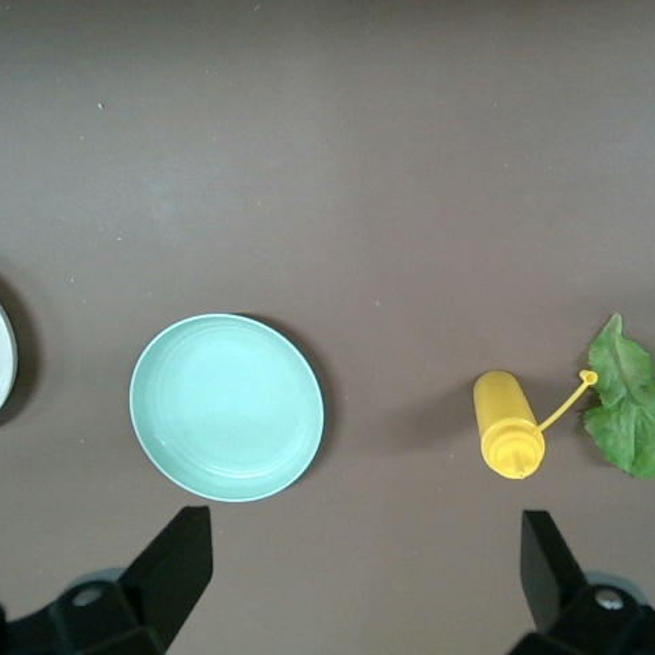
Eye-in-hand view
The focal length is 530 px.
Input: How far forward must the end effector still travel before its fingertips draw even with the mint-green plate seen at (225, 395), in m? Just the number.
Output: 0.38
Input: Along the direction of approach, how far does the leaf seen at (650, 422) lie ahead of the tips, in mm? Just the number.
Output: 347
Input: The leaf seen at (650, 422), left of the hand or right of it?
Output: right
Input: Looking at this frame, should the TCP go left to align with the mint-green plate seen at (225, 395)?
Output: Yes
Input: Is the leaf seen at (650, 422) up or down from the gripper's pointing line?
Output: down
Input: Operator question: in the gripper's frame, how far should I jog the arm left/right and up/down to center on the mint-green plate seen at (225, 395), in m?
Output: 0.17 left, then 0.05 down
